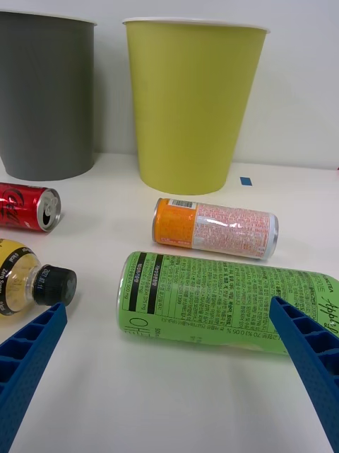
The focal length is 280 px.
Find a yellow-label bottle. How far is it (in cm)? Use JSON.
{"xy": [21, 279], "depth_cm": 21.1}
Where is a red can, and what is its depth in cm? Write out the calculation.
Position in the image: (15, 205)
Endpoints: (26, 229), (31, 186)
Apparent size = √((31 − 26)² + (229 − 186)²) = 43 px
True size ≈ 5.1 cm
Distance from the camera = focal length × true size / apparent size = 280 × 5.1 / 43 = 33.2 cm
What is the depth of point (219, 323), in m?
0.187
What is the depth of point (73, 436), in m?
0.165
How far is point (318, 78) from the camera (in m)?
0.502
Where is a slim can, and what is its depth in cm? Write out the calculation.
Position in the image: (239, 231)
Endpoints: (153, 219), (277, 237)
Apparent size = √((277 − 153)² + (237 − 219)²) = 125 px
True size ≈ 13.2 cm
Distance from the camera = focal length × true size / apparent size = 280 × 13.2 / 125 = 29.6 cm
